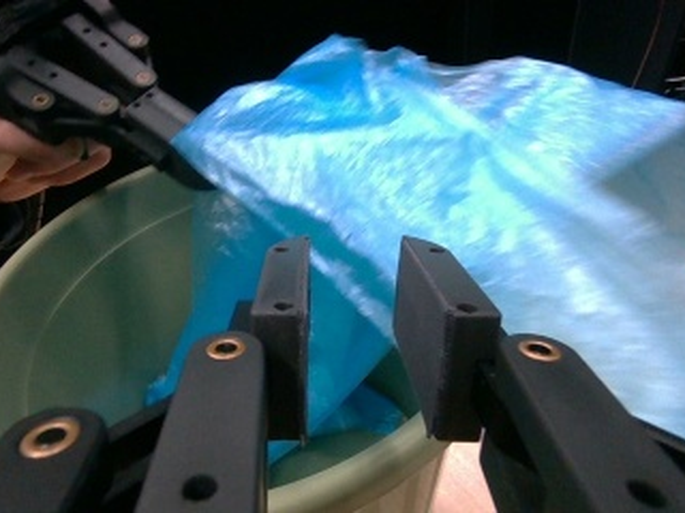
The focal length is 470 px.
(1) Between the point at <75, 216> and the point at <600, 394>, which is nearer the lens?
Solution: the point at <600, 394>
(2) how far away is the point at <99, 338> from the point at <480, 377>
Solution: 21.8 cm
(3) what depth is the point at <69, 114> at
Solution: 16.9 cm
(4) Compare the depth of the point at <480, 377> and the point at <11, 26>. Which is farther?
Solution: the point at <11, 26>
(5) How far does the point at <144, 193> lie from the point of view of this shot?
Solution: 25.3 cm
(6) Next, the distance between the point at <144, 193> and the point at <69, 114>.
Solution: 8.6 cm
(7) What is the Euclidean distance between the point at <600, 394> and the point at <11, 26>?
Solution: 22.2 cm
